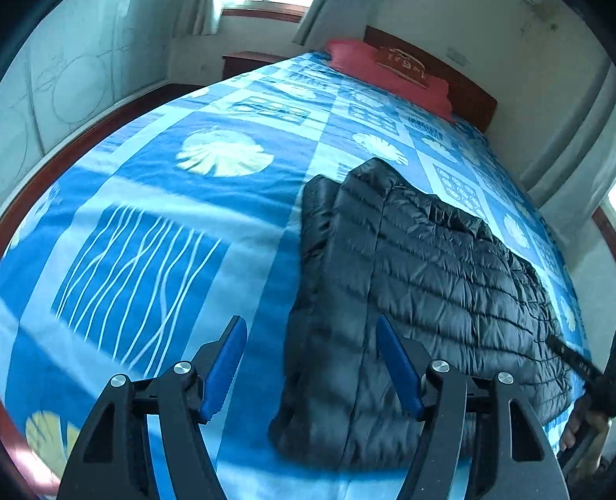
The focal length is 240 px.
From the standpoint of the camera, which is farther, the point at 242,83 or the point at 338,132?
the point at 242,83

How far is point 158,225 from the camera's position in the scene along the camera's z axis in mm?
212

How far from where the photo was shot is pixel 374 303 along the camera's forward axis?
0.540ft

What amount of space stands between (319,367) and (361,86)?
3.851 feet

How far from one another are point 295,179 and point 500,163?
1516 millimetres

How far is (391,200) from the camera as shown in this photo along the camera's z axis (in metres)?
0.254

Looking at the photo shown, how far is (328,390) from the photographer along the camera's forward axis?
116 mm

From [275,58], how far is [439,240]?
5.783ft

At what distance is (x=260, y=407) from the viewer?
14.7 centimetres

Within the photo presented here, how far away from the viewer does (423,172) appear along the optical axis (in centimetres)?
49.1

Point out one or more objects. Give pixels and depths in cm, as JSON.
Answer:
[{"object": "blue patterned bed", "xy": [152, 231], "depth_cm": 20.7}, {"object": "black puffer jacket", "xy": [419, 278], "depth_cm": 19.5}]

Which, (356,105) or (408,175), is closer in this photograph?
(408,175)

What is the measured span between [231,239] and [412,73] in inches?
58.50

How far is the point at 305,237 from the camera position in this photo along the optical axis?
209mm

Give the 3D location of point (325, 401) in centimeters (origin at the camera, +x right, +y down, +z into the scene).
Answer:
(0.9, 8.3, 11.2)

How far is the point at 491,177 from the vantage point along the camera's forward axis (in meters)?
0.744

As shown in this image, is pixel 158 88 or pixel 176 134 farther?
pixel 158 88

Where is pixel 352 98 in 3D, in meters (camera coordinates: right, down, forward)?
(0.153, -0.532, 0.710)
